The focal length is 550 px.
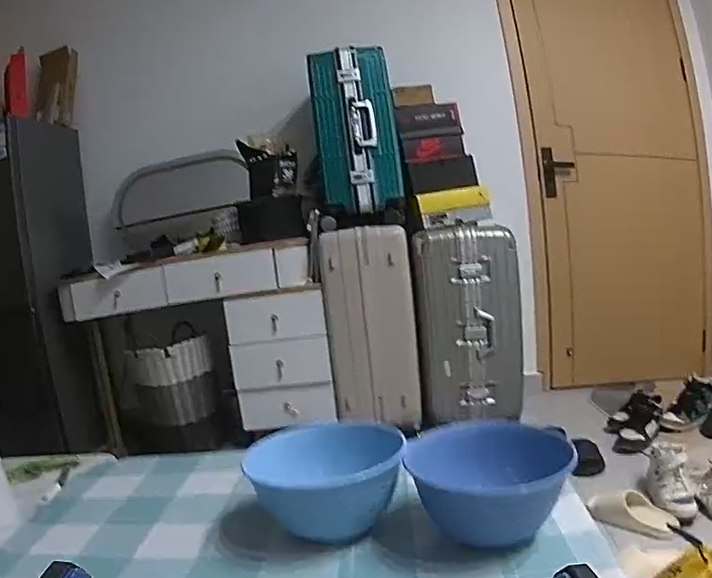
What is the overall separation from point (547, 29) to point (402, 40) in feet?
2.128

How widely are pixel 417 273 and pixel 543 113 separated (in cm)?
102.1

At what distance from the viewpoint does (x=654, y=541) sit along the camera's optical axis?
110.1cm

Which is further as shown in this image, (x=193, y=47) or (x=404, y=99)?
(x=193, y=47)

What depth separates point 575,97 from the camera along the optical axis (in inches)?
87.14

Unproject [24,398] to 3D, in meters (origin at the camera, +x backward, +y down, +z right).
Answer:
(-1.892, 0.379, -1.321)

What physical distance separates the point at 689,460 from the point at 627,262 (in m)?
1.081

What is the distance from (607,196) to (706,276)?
638 mm

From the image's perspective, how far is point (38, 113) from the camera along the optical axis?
222.7 cm

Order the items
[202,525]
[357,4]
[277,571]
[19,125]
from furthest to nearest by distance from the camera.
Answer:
[357,4] > [19,125] > [202,525] > [277,571]

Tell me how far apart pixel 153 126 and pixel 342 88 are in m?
0.964

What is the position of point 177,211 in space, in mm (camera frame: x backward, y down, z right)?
(-2263, -351, -745)

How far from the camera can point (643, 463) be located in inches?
59.89

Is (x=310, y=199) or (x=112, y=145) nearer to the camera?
(x=310, y=199)

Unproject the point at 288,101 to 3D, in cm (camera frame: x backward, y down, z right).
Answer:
(-226.8, -81.7, -27.3)

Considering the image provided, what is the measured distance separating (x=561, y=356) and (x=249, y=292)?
1385 mm

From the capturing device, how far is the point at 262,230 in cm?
189.2

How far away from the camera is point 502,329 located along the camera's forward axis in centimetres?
182.3

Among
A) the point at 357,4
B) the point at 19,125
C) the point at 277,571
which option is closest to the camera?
the point at 277,571

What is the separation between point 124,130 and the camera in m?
2.296

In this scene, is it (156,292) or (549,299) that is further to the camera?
(549,299)

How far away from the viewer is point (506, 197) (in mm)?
2278

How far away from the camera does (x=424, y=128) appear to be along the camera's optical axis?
195.1cm
